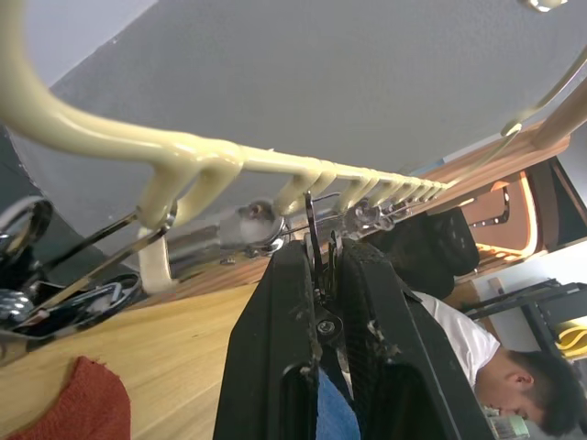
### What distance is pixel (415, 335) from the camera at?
6.2 centimetres or so.

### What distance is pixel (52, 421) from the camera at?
22.7 centimetres or so.

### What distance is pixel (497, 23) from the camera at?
63.5 centimetres or so.

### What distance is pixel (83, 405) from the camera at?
24.8 centimetres or so.

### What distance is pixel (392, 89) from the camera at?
71.1 centimetres or so.

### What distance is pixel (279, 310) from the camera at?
6.7 centimetres or so.

